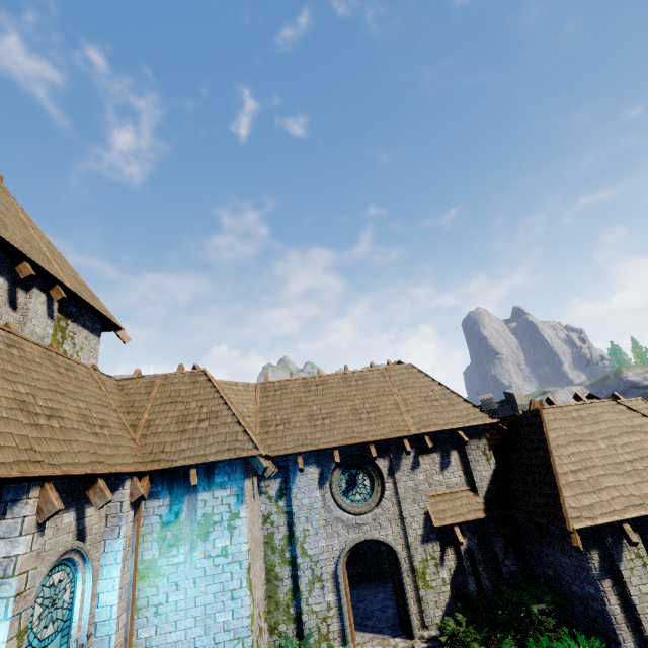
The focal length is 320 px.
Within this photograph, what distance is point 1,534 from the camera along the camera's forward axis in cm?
476

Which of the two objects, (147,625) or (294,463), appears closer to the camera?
(147,625)

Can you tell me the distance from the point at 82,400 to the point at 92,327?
19.6 ft

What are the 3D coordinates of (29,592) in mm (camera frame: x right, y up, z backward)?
(-4319, -3947, -4758)

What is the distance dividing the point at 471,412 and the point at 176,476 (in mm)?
10765

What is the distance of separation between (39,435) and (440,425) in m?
11.8

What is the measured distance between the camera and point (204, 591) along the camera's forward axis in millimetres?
7980

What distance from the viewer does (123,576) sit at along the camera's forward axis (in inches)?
281

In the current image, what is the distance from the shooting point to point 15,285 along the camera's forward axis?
9.32 m

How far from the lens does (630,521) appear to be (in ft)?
29.7

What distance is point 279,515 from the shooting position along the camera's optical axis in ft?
37.1

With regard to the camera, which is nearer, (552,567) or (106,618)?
(106,618)

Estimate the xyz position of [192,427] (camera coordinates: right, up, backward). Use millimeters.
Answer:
(-3889, -3078, -9609)

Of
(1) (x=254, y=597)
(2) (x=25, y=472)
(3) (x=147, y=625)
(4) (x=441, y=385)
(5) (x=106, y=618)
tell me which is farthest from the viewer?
(4) (x=441, y=385)

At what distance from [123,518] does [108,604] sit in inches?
61.8

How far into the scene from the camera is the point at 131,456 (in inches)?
327

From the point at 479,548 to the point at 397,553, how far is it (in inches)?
116

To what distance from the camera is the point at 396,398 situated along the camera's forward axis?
537 inches

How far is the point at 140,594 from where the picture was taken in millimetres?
7875

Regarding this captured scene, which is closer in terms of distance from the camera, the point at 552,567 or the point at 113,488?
the point at 113,488

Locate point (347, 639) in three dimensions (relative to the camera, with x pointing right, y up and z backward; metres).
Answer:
(0.73, -9.68, -9.95)

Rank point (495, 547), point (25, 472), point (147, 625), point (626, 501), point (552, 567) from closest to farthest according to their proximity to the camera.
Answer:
point (25, 472), point (147, 625), point (626, 501), point (552, 567), point (495, 547)

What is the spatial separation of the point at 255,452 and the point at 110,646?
4524 mm
